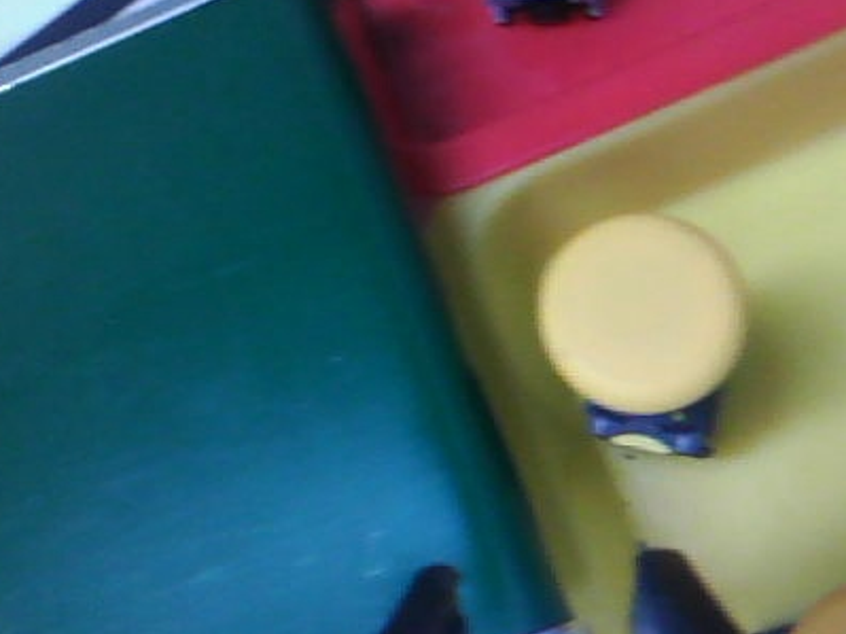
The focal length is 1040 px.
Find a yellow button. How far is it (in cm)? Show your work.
Pixel: (641, 321)
Edges: (539, 313), (743, 313)
Size in the image = 743 - 539 = 204 px
Physical size ~ 3.8 cm
Depth = focal length * physical size / size in the image = 1040 * 3.8 / 204 = 19.4 cm
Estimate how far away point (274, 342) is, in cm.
21.0
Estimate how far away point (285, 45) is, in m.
0.226
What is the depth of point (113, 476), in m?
0.209
